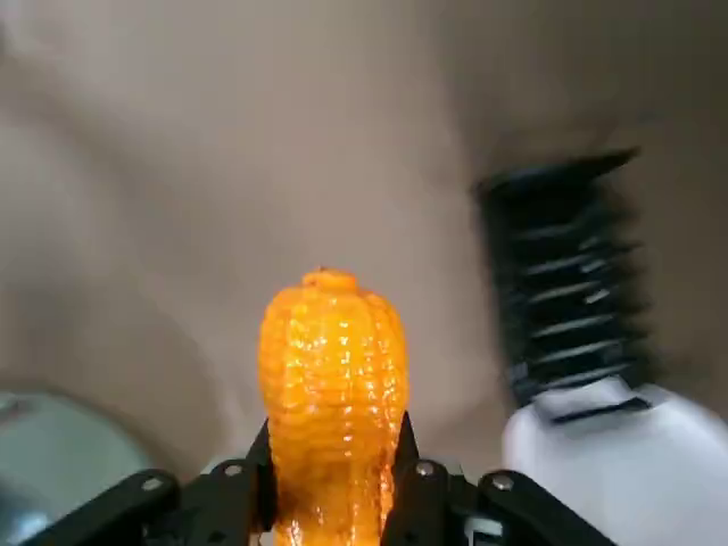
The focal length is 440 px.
For this image, determine the depth of the orange corn at (x=331, y=365). [centimeters]
=> 11.2
The orange corn at (x=331, y=365) to point (x=237, y=184), how far in centimeters?
=> 34.2
How far is point (x=662, y=112) from where the picture was taken in centimeters?
=> 45.1
what depth is point (x=50, y=139) at
[centimeters]
=> 39.8
